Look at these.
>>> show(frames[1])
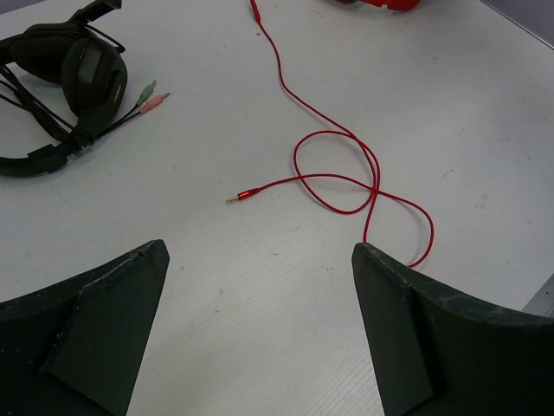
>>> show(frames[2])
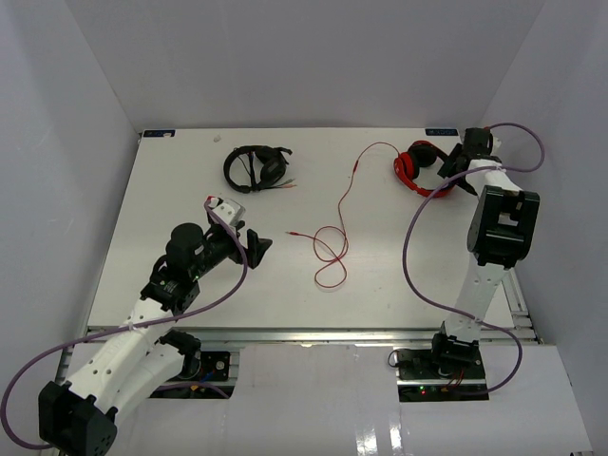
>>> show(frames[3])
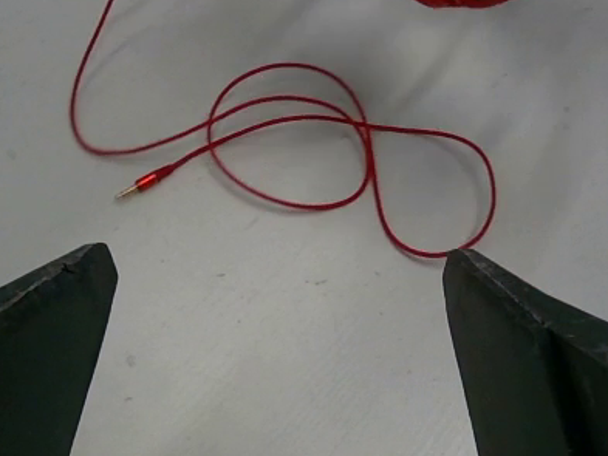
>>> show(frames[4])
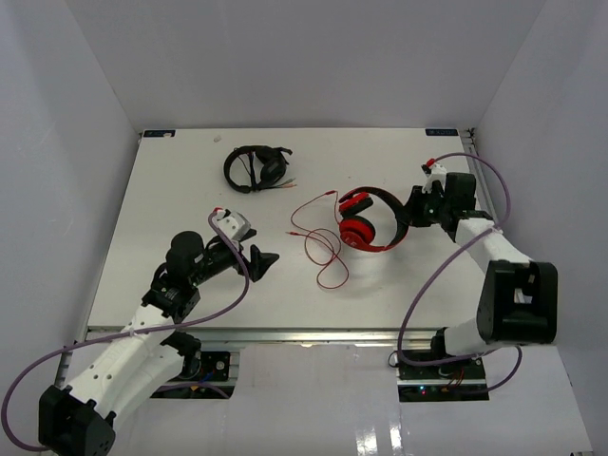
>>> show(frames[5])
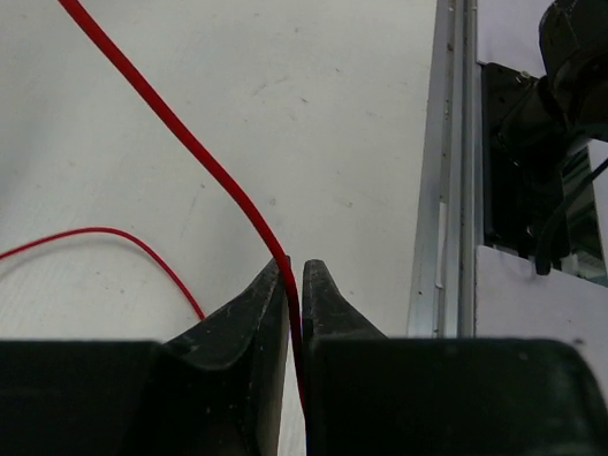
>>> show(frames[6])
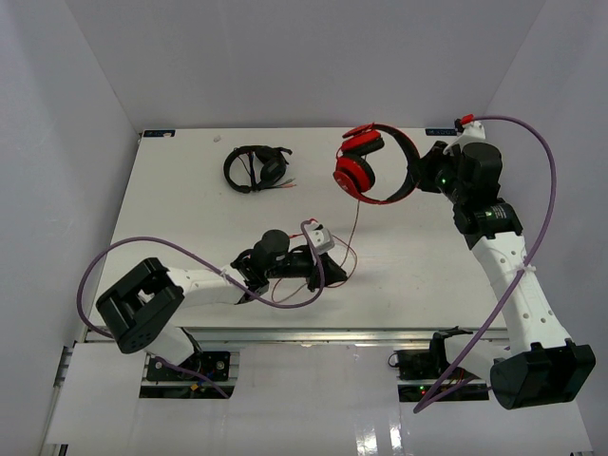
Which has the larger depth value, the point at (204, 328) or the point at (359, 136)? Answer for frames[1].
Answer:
The point at (359, 136) is more distant.
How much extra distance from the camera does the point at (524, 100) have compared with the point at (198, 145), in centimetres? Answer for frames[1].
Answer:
Something like 8.4cm.
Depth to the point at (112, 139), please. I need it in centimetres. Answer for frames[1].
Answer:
It's 39.5cm away.
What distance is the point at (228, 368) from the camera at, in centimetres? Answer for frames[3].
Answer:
Maybe 32.5cm.
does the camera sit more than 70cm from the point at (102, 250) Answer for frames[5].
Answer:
No.
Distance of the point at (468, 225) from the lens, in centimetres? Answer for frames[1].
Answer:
Somewhere near 38.7cm.
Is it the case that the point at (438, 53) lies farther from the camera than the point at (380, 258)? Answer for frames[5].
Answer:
Yes.
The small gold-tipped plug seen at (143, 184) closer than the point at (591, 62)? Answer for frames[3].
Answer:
Yes.
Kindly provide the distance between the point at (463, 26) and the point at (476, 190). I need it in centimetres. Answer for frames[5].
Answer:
That's roughly 23.1cm.
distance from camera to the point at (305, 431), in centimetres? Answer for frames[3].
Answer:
31.5cm or so.
